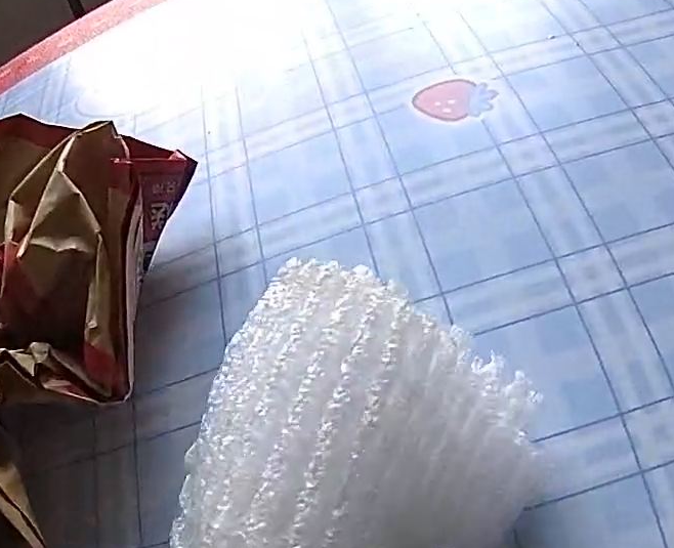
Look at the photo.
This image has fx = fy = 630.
Operator: 10 inches — is the point at column 669, row 500 closer than that to the camera? (Y/N)
Robot: Y
Operator: The point at column 232, row 20 vs the point at column 124, row 156: is the first one farther from the camera? (Y/N)
Robot: Y
Operator: For the log: distance between the point at column 669, row 500 and the point at column 634, row 510 in inches? Number only.
Robot: 0.4
Operator: In terms of distance from the camera, does the point at column 384, row 503 exceed the point at column 634, row 510? (Y/N)
Robot: N
Operator: Looking at this photo, what's the depth of the point at column 434, row 475 in inches? Number only.
Robot: 4.4
